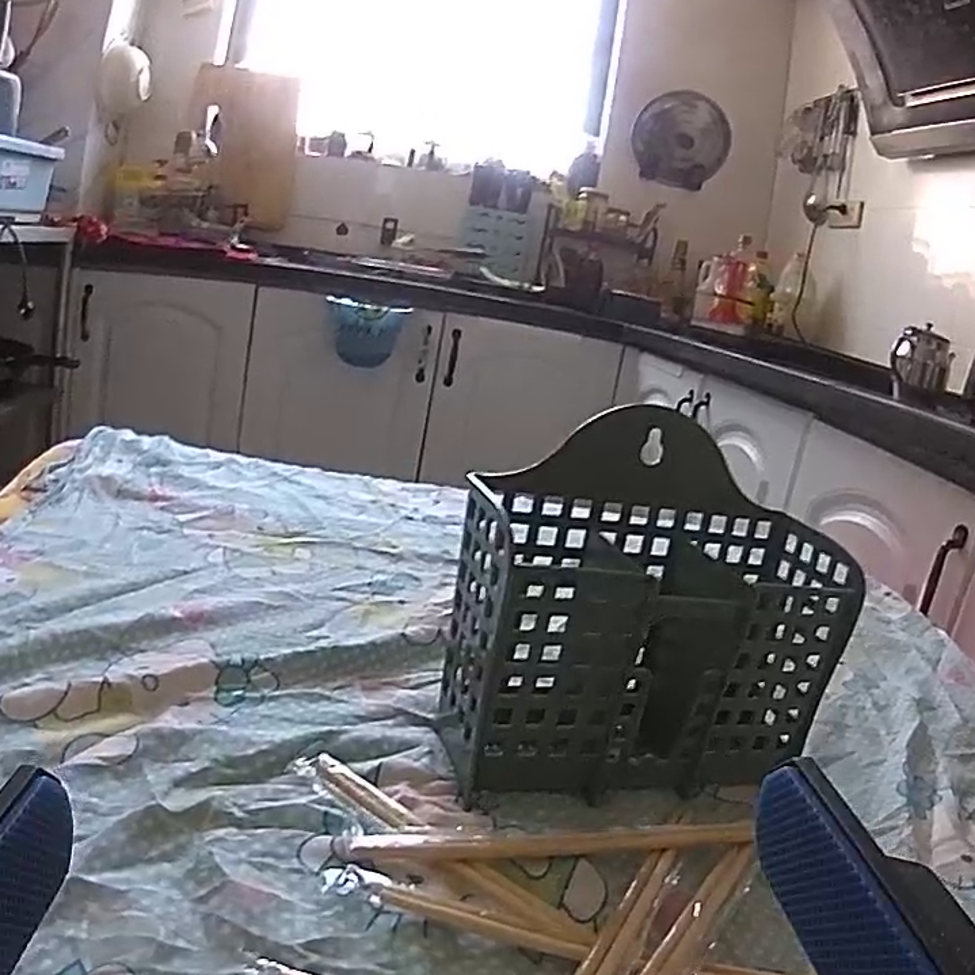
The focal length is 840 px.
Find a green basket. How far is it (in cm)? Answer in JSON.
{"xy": [654, 627], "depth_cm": 32.6}
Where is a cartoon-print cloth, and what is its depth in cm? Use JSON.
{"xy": [186, 621], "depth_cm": 44.2}
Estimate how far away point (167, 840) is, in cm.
27.8
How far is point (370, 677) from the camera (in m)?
0.426
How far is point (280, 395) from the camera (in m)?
1.790
